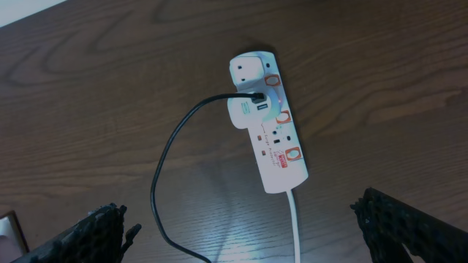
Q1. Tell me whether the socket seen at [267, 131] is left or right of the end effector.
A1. Right

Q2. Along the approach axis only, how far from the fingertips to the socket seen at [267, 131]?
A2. Roughly 23.7 centimetres

